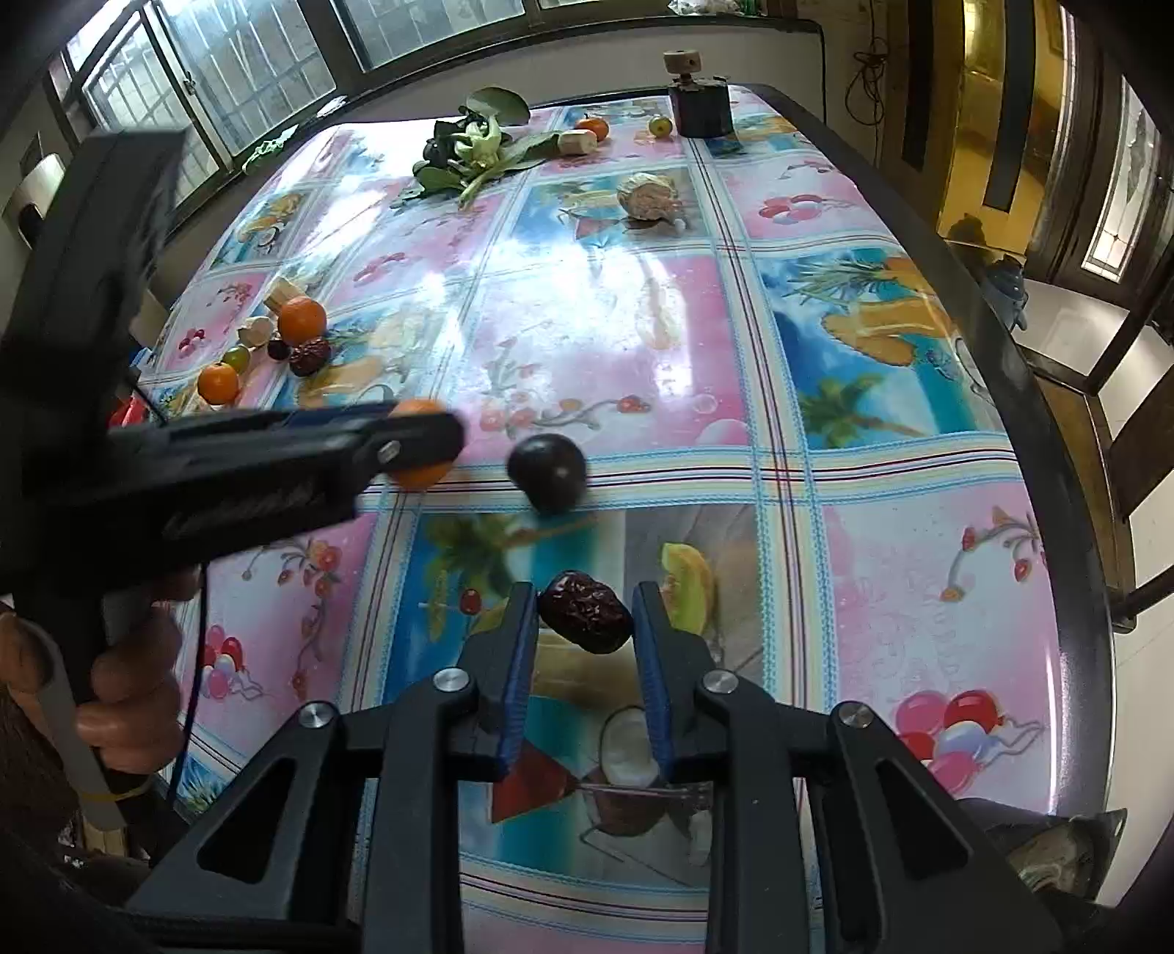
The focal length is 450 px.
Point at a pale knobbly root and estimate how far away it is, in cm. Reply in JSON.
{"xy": [646, 195], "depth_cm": 22.9}
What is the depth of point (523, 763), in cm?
11.8
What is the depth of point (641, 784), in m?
0.108
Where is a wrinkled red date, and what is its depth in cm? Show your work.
Location: (585, 610)
Opposite edges: (569, 641), (605, 584)
Apparent span = √((605 - 569)² + (641 - 584)²) = 67 px
True span ≈ 1.8 cm
Distance from the camera = focal length · true span / apparent span = 450 · 1.8 / 67 = 12.1 cm
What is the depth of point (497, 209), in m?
0.299
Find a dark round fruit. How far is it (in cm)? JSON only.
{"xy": [547, 472], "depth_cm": 14.6}
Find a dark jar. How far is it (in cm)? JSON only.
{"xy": [700, 106], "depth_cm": 29.1}
